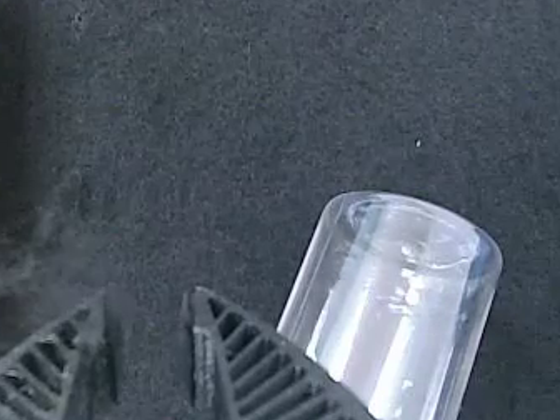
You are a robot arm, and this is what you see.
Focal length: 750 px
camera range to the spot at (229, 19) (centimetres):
22.8
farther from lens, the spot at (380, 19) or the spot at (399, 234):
spot at (380, 19)
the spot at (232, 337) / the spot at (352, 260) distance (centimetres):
6.5
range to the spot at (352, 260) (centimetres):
17.5
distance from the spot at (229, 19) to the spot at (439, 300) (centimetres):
10.8
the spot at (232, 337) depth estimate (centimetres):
11.5
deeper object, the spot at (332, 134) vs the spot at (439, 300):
spot at (332, 134)
